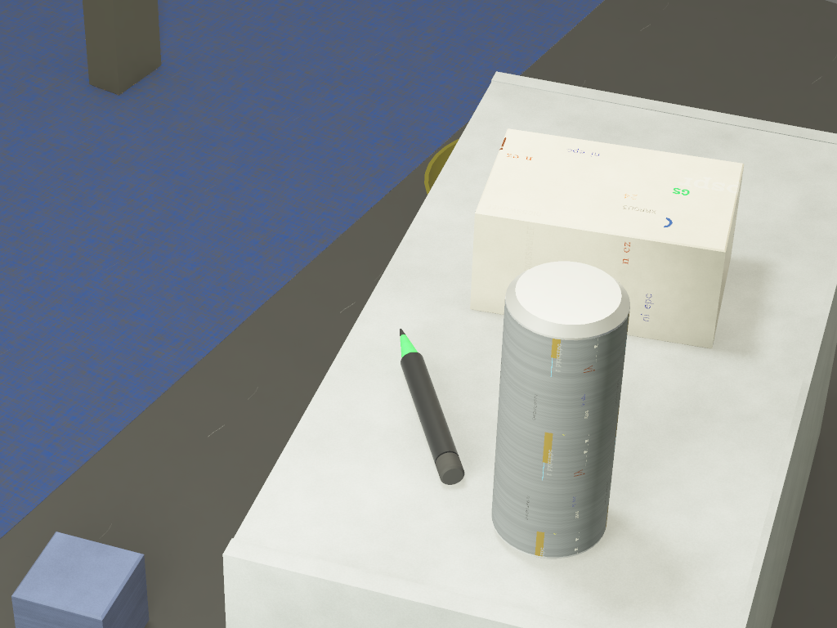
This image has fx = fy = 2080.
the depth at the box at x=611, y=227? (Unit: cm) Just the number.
104.5

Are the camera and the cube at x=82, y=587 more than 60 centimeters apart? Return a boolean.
True

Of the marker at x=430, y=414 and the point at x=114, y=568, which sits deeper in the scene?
point at x=114, y=568

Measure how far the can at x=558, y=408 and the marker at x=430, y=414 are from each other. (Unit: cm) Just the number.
13.2

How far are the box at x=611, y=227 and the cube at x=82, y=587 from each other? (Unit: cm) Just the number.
36.1

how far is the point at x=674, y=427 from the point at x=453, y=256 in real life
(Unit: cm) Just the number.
17.6

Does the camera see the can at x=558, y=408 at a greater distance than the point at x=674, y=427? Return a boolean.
False

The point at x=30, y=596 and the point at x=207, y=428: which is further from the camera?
point at x=207, y=428

